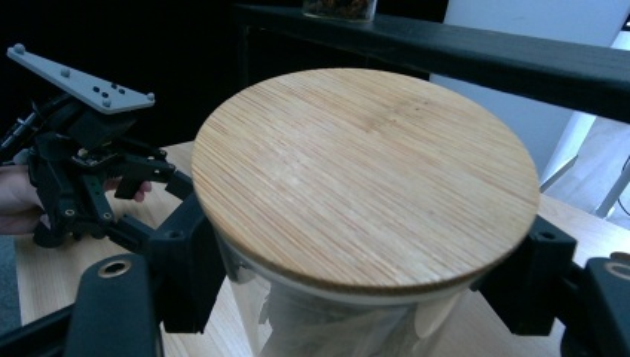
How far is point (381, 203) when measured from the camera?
1.90 inches

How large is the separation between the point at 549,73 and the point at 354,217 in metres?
0.151

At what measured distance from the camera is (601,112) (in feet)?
0.443

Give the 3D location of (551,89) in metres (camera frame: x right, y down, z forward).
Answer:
(0.108, -0.040, 0.145)

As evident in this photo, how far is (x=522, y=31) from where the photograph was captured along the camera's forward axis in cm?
148.5

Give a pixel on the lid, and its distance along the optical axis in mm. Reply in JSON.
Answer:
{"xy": [363, 174], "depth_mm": 53}

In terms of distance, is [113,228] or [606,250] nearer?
[113,228]

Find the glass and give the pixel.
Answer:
(297, 327)

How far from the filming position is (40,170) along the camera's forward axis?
0.760 feet

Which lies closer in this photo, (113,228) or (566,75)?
(566,75)

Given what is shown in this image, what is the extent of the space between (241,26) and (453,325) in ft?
1.132

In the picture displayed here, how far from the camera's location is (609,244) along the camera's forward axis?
392 mm

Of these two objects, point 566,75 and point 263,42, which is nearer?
point 566,75

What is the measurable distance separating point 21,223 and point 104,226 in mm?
117

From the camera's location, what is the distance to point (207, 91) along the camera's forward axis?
1224 mm

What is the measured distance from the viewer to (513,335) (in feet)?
0.888

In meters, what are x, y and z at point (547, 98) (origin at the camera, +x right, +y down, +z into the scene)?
(0.108, -0.037, 0.148)

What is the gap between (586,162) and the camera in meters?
2.223

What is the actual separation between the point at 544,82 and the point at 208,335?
27.1 cm
